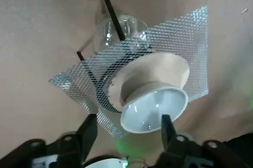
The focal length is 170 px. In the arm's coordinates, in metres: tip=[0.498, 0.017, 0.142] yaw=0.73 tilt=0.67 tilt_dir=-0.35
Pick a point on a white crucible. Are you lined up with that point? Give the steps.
White crucible: pixel (151, 104)
Spot straight below the gripper: (130, 121)
Gap right in the image ≈ 0.021 m
Gap up in the image ≈ 0.016 m
Image right, in the arm's axes = (cos(yaw), sin(yaw)) = (cos(0.73), sin(0.73)) = (0.745, 0.667)
Image up, in the arm's axes = (-sin(yaw), cos(yaw)) = (-0.667, 0.745)
Move = gap right · image right + gap up · image up = 0.021 · (0.745, 0.667) + 0.016 · (-0.667, 0.745) = (0.005, 0.026) m
New position = tip + move = (0.498, 0.017) + (0.005, 0.026) = (0.503, 0.043) m
Distance to move = √(0.005² + 0.026²) = 0.026 m
Lined up (within 0.02 m)? 0.026 ≥ 0.02, so no
